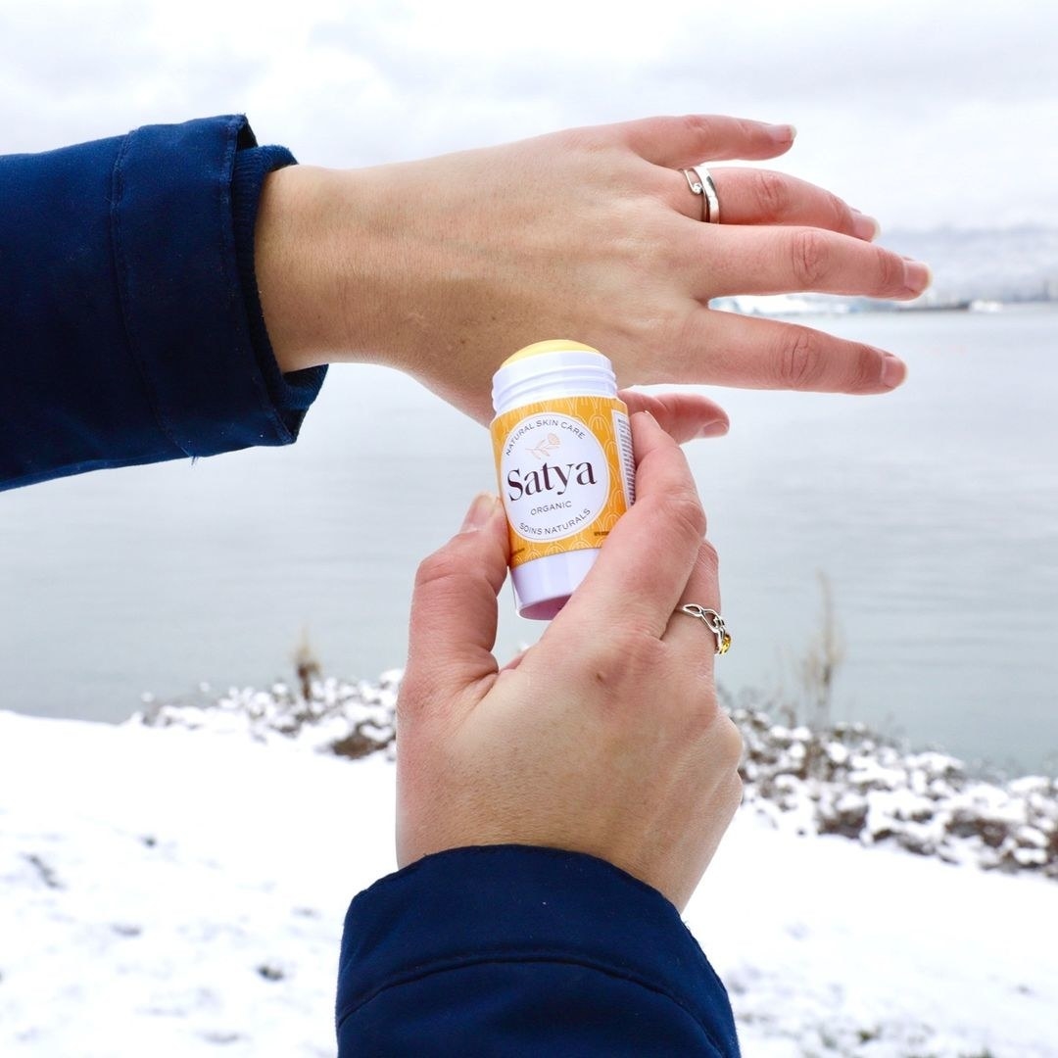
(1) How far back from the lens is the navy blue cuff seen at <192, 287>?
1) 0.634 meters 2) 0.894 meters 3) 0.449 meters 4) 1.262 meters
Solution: 3
